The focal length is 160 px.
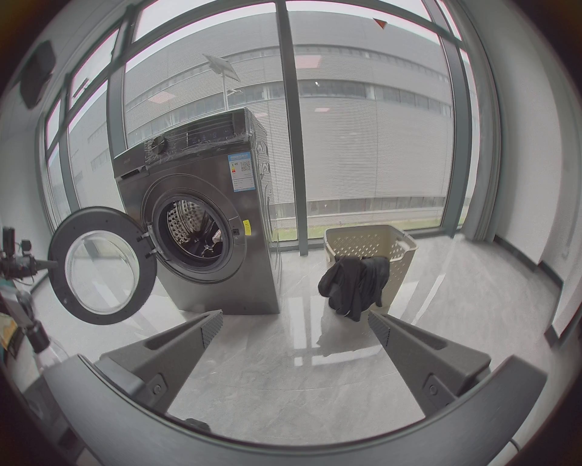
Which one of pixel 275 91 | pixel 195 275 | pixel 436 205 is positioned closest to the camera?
pixel 195 275

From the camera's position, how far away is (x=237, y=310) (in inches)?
27.55

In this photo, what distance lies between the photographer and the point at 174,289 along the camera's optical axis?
25.85 inches

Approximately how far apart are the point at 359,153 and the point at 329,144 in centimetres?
22.9

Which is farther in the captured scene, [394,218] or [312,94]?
[394,218]

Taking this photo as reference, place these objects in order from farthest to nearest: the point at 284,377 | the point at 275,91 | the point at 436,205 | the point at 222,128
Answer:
the point at 436,205
the point at 275,91
the point at 284,377
the point at 222,128

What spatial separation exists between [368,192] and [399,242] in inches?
23.09

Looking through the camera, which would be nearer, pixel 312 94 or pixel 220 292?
pixel 220 292

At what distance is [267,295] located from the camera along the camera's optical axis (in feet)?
2.151

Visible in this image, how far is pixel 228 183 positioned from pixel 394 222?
136.8 cm

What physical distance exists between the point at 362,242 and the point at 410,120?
3.485 feet

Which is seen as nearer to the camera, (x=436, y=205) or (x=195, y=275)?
(x=195, y=275)

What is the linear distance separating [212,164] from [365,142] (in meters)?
1.034

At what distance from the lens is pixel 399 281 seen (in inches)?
23.73

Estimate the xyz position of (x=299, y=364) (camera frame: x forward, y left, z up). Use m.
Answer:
(0.506, -0.031, -0.514)

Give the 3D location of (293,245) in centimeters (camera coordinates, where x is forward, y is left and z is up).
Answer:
(123.8, -1.9, -10.1)

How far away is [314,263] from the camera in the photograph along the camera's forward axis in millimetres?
1077

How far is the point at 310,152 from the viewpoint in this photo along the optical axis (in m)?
1.005

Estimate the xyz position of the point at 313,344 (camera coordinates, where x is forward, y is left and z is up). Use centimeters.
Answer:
(57.7, -9.6, -47.2)

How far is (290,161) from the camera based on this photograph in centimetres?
100.8

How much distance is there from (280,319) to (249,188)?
61.3cm

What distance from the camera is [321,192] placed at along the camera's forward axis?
1.127 metres

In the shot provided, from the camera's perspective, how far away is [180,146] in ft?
1.236
